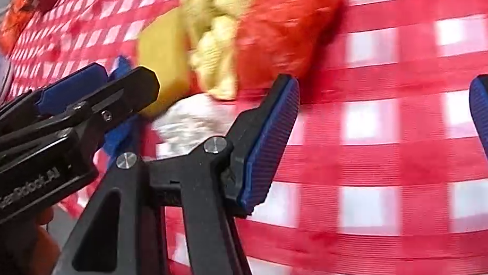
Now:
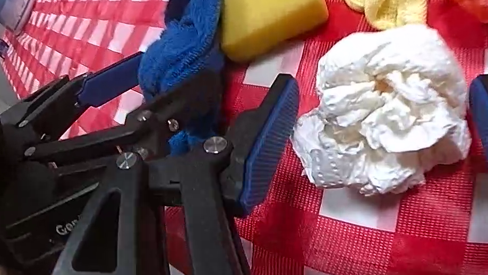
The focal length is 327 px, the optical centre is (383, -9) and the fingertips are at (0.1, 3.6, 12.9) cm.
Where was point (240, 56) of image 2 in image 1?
[147, 114]
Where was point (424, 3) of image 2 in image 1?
[233, 77]
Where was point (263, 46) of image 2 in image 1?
[160, 107]
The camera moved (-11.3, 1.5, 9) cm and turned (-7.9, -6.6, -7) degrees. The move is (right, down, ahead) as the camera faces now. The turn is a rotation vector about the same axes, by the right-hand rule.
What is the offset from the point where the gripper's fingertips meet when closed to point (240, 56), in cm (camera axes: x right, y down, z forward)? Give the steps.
Match in image 1: (147, 114)
Lens distortion: too large to triangulate
Depth by eye ~ 15.9 cm
Right of the camera ~ -7.6 cm
Down from the camera ~ 3.4 cm
Offset = (right, down, depth) - fingertips = (-7.6, 3.4, 15.9) - (0.1, 3.6, 12.9) = (-7.7, -0.2, 3.0) cm
Between the fingers? no
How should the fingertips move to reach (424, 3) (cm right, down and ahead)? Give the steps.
Match in image 1: (233, 77)
Lens distortion: too large to triangulate
Depth by eye ~ 15.5 cm
Right of the camera = (x - centre x) * depth / focal length = (424 - 383) * 15.5 / 327 = 1.9 cm
Down from the camera = (y - centre y) * depth / focal length = (3 - (-9)) * 15.5 / 327 = 0.6 cm
Offset = (right, down, depth) - fingertips = (1.9, 0.6, 15.5) - (0.1, 3.6, 12.9) = (1.8, -3.0, 2.6) cm
Between the fingers? no
